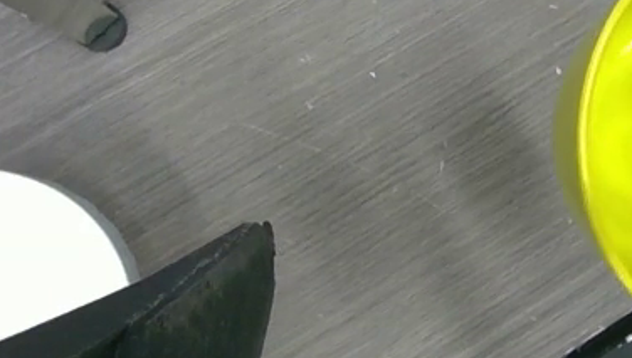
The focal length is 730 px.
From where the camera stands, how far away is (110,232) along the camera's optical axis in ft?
1.019

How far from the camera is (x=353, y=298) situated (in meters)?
0.361

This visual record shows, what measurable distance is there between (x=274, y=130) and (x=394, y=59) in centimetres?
6.8

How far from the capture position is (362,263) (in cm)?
36.1

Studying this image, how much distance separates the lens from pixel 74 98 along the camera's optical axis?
36.7cm

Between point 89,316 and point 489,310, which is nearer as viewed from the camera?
point 89,316

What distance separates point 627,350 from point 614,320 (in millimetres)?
17

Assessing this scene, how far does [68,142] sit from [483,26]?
20.6 centimetres

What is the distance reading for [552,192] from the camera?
0.357 meters

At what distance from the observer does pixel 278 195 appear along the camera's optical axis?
36.3 cm

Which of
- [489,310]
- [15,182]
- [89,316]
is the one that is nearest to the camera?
[89,316]

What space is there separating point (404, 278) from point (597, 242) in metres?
0.194

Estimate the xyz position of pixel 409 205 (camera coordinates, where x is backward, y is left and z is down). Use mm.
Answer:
(-360, -47, 13)

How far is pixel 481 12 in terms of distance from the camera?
35.8cm

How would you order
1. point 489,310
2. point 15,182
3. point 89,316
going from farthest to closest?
point 489,310 → point 15,182 → point 89,316

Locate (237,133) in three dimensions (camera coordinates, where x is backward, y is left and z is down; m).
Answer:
(-0.364, 0.035, -0.022)

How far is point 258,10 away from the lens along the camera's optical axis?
1.192ft

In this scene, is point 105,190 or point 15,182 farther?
point 105,190

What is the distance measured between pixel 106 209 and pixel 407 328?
15.3cm

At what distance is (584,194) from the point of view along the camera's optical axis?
166 mm

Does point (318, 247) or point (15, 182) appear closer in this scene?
point (15, 182)

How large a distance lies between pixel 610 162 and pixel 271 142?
19.1 cm

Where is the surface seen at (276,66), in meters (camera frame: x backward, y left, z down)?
(-0.363, 0.017, -0.055)
